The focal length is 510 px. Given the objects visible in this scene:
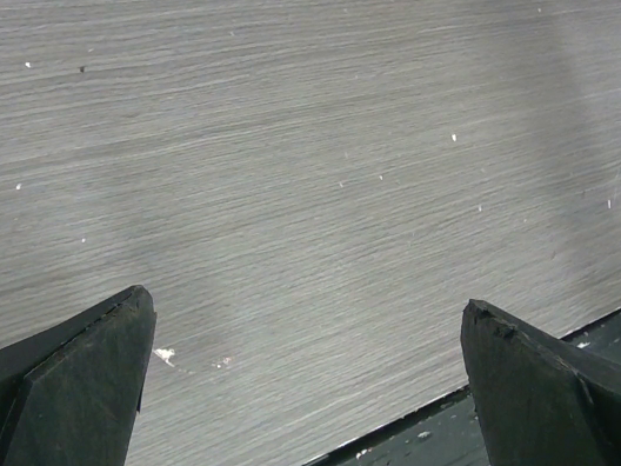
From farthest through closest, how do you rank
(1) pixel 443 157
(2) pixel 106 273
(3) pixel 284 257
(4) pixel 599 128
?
(4) pixel 599 128
(1) pixel 443 157
(3) pixel 284 257
(2) pixel 106 273

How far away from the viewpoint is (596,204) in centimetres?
47.6

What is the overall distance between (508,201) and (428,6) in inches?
7.00

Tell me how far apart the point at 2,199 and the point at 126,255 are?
73mm

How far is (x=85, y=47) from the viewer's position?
31.5 cm

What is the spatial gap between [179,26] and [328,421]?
285 millimetres

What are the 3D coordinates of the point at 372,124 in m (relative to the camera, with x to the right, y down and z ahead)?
(0.047, -0.083, 0.390)

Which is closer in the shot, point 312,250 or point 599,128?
point 312,250

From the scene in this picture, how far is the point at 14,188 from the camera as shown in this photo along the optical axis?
0.953ft

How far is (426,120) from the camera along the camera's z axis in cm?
41.0

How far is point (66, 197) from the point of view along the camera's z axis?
301 mm

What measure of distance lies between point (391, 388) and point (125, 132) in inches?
9.94

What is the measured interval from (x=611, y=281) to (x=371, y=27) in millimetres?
322

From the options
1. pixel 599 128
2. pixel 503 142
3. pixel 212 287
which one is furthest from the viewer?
pixel 599 128

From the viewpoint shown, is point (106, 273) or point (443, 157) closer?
point (106, 273)

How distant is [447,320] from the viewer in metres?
0.394

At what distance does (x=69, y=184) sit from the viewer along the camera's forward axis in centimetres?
30.2

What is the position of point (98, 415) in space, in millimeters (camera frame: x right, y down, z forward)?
(-45, 39, 108)

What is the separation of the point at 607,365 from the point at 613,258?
1.481 feet

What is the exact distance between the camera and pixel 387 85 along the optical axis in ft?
1.309

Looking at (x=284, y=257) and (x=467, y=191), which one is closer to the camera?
(x=284, y=257)

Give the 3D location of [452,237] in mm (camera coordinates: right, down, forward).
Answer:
(114, 3, 405)

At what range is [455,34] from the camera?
1.420ft
